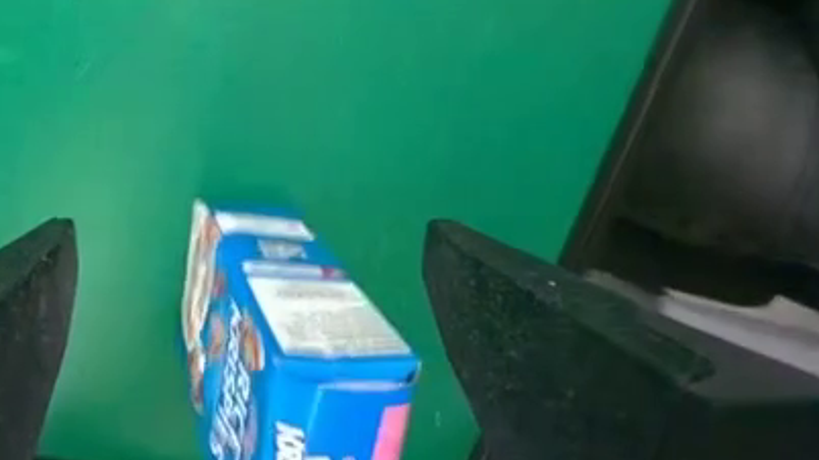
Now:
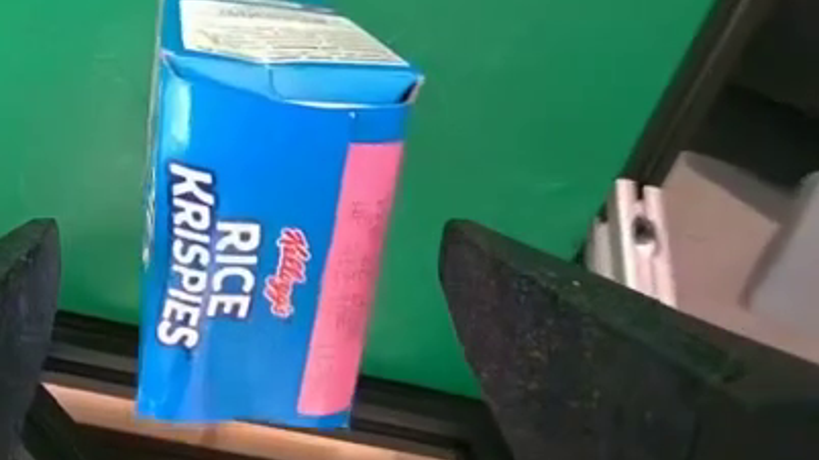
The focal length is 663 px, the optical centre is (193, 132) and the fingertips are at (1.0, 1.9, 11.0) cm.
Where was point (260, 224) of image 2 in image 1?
[331, 457]
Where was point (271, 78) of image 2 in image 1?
[336, 371]
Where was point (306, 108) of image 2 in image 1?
[365, 392]
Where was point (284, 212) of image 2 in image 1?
[344, 449]
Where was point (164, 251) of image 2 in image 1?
out of view
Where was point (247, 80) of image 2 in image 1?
[323, 374]
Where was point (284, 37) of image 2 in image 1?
[329, 325]
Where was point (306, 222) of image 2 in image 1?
[357, 454]
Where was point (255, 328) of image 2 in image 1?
out of view
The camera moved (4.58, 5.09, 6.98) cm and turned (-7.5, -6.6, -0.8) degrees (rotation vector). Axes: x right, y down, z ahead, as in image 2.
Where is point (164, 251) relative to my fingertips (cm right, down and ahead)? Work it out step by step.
Match in image 1: out of view, so can't triangulate
Estimated depth ≈ 10.3 cm
Right of the camera = (x - centre x) * depth / focal length = (164 - 193) * 10.3 / 663 = -0.5 cm
Down from the camera = (y - centre y) * depth / focal length = (251 - 132) * 10.3 / 663 = 1.8 cm
Offset = (right, down, depth) - fingertips = (-0.5, 1.8, 10.3) - (1.0, 1.9, 11.0) = (-1.5, -0.1, -0.7) cm
Is that point where the fingertips would close? yes
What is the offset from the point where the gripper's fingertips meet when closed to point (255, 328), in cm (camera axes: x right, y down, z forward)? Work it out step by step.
Match in image 1: out of view, so can't triangulate
Estimated depth ≈ 10.7 cm
Right of the camera = (x - centre x) * depth / focal length = (255 - 193) * 10.7 / 663 = 1.0 cm
Down from the camera = (y - centre y) * depth / focal length = (328 - 132) * 10.7 / 663 = 3.2 cm
Offset = (right, down, depth) - fingertips = (1.0, 3.2, 10.7) - (1.0, 1.9, 11.0) = (0.0, 1.3, -0.3) cm
Is that point where the fingertips would close? maybe
